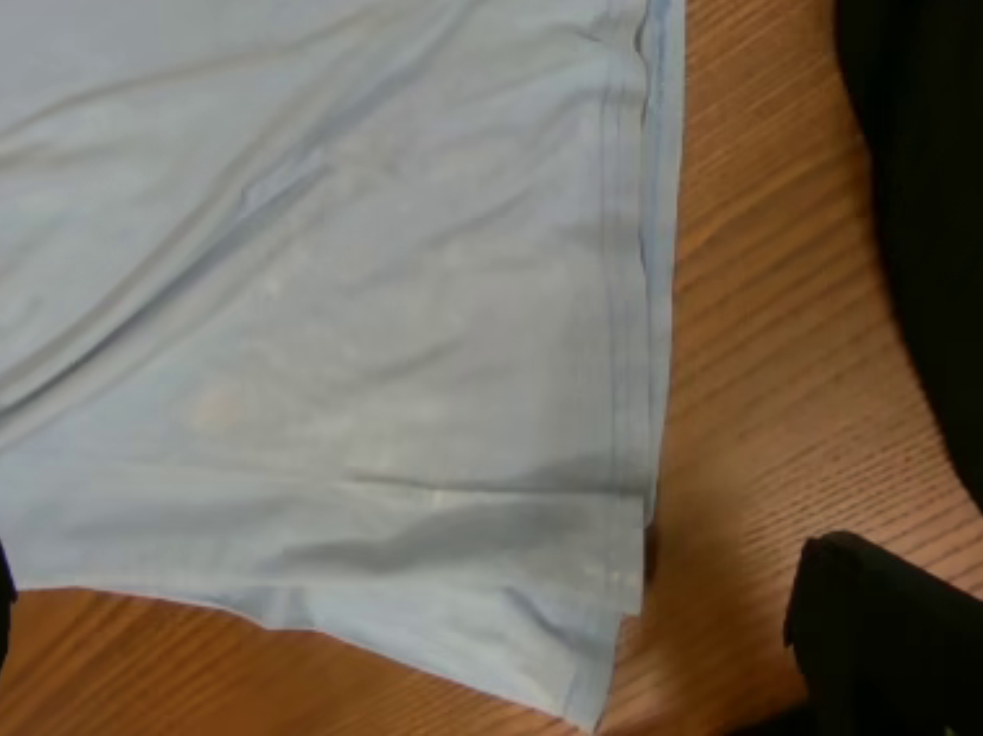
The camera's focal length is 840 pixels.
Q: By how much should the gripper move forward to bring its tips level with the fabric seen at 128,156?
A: About 31.3 cm, forward only.
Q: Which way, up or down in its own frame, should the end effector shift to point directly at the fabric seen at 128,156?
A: You'd move down.
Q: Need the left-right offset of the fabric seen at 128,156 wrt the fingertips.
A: Estimate: 13.1 cm left.
